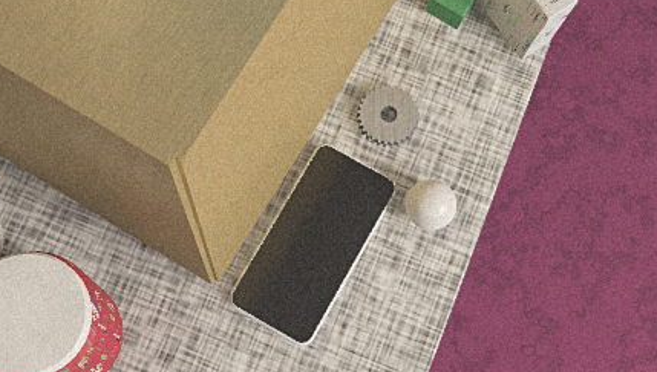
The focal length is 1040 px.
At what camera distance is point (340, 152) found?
83.2 centimetres

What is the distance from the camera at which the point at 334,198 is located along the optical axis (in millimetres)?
823

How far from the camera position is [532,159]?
1.73 metres

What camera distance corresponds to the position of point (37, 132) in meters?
0.59

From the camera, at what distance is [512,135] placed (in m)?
0.85

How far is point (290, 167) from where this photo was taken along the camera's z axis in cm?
83.1

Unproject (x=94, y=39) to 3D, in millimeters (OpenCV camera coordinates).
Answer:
(-105, -66, 466)

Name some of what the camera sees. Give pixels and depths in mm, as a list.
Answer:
- jar (42, 323): 651 mm
- phone (313, 244): 813 mm

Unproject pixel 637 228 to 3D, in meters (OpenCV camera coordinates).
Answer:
(0.504, 0.070, 1.708)

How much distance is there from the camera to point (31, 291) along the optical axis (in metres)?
0.66

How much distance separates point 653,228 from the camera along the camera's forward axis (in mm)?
1709

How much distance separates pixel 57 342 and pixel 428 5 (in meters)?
0.41
